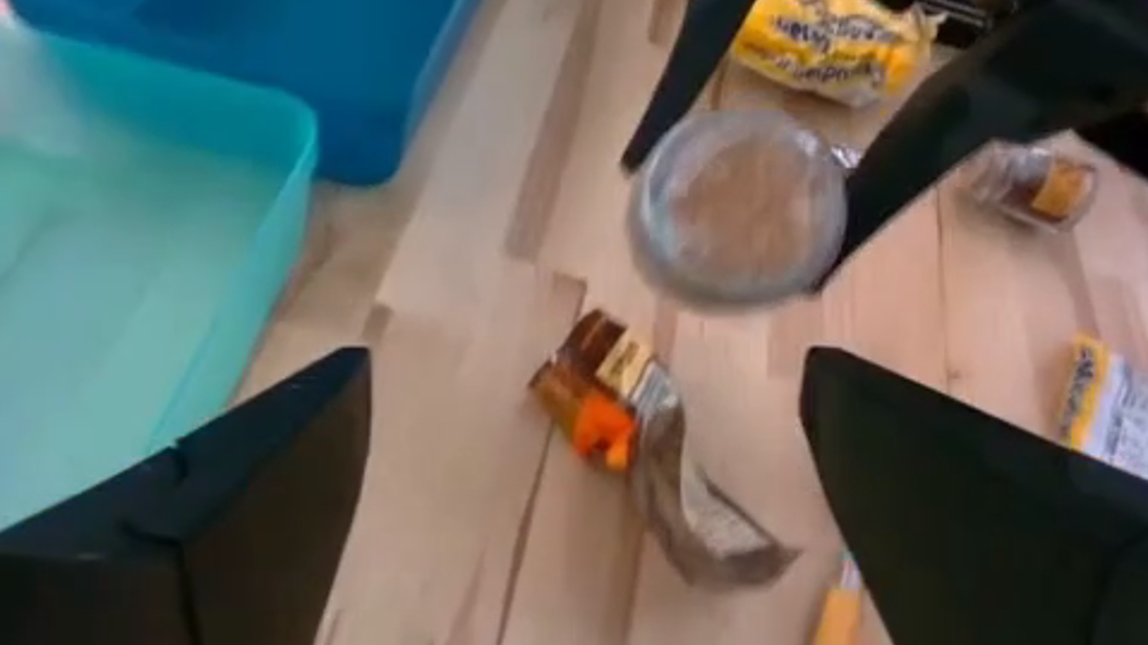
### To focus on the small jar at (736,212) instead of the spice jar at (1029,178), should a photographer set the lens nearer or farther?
nearer

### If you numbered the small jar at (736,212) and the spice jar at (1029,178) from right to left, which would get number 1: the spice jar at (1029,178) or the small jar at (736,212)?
the spice jar

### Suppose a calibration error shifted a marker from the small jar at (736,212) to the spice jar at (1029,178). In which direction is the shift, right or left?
right

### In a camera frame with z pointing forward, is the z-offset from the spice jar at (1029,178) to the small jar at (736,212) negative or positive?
negative

